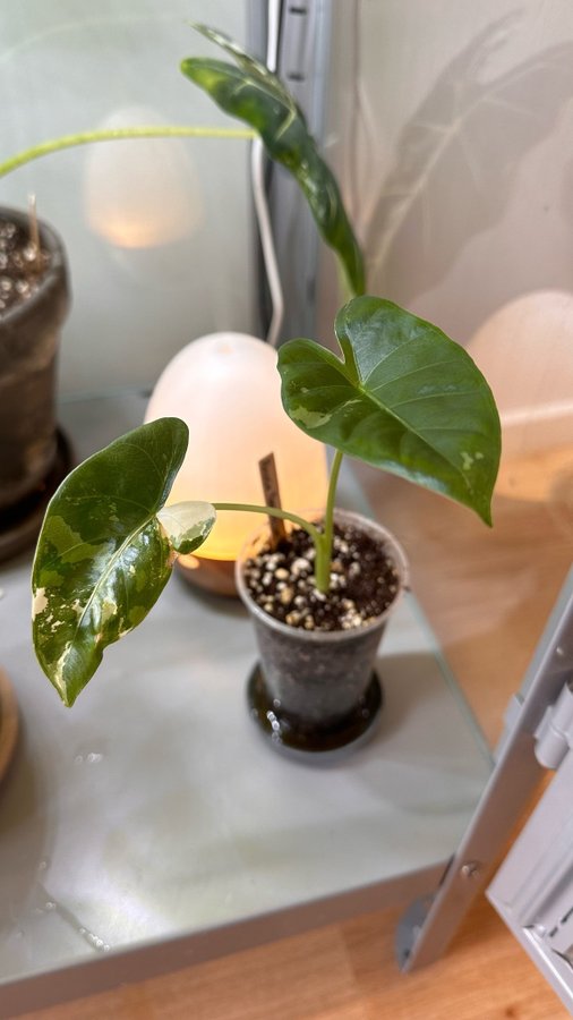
**How far should the jaws open to grab the speckled gray pot at (317, 666) in mm? Format: JSON**
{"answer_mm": 58}

**Set the gripper width for the wooden plant label stick at (272, 495): how wide is it in mm? Format: JSON**
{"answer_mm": 7}

**Measure the speckled gray pot at (317, 666) for me, longest side. Measure in mm. Format: JSON**
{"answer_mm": 112}

